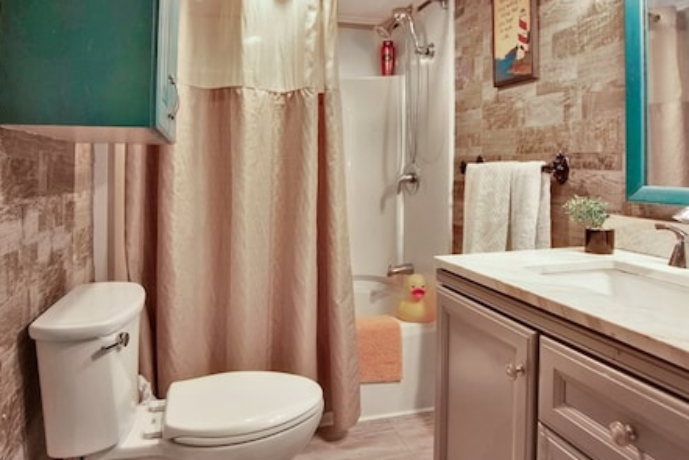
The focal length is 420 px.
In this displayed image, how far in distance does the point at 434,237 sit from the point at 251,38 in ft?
4.49

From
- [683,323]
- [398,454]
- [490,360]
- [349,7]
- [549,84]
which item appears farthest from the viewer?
[349,7]

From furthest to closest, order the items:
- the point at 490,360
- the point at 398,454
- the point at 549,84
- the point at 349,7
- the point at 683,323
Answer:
the point at 349,7, the point at 398,454, the point at 549,84, the point at 490,360, the point at 683,323

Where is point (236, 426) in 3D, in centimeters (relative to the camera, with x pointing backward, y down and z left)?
(-119, 53, 30)

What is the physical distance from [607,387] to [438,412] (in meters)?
0.61

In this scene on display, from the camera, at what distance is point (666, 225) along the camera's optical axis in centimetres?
112

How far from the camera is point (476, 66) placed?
1.98 m

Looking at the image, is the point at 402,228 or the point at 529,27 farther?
the point at 402,228

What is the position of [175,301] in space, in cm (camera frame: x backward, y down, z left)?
(-171, 29, 69)

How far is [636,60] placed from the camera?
1.26 metres

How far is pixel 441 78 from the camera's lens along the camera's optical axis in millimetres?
2231

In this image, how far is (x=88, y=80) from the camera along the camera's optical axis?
86 centimetres

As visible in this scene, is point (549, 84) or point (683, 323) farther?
point (549, 84)

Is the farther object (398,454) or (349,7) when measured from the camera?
(349,7)

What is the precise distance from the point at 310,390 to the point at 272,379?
0.51ft

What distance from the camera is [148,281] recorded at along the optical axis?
179 cm

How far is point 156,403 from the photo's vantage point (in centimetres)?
136

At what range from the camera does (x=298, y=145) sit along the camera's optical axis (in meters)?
1.82

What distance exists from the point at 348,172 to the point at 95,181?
1.48 m

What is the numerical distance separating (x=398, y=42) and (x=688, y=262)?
6.74ft

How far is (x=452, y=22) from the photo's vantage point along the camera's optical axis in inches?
83.0

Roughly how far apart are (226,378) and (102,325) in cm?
57

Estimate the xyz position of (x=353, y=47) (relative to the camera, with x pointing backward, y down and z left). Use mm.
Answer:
(-2703, -1214, -52)
